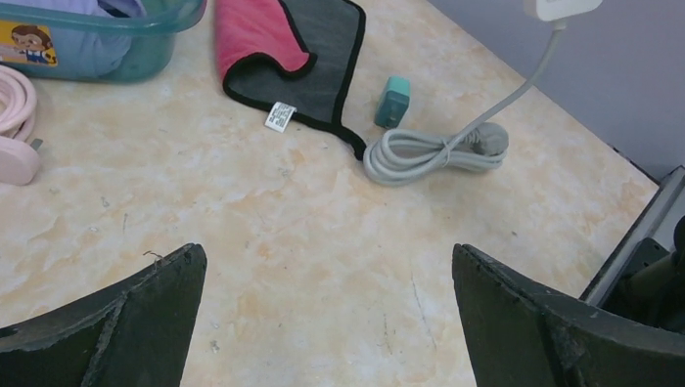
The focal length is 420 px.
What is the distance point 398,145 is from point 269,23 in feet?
0.739

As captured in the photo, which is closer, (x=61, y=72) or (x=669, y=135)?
(x=61, y=72)

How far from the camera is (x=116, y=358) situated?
0.085 metres

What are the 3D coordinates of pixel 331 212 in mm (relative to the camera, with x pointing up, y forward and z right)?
(-18, 388, -10)

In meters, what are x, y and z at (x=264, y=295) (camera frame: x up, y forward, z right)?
(-0.078, 0.320, -0.060)

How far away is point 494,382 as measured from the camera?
0.367ft

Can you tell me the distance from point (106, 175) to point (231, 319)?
0.160 meters

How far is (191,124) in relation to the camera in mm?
400

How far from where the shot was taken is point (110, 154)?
0.352 metres

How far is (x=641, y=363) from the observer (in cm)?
6.1

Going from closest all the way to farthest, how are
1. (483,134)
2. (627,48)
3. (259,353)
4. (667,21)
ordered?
(259,353), (483,134), (667,21), (627,48)

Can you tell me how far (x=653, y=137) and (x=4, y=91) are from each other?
80.5cm

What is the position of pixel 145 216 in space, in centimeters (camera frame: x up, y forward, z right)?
(-1.8, 32.8, -15.6)

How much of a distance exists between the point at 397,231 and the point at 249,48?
0.793ft

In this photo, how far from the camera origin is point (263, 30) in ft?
1.639

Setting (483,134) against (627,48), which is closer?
(483,134)

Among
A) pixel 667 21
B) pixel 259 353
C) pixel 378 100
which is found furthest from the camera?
pixel 667 21

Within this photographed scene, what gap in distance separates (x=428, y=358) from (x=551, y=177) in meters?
0.306

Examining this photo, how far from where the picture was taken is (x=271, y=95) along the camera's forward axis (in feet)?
1.457

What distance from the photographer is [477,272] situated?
0.411 feet

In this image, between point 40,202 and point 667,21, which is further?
point 667,21

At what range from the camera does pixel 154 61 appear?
0.400m

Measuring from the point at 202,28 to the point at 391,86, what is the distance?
0.762ft
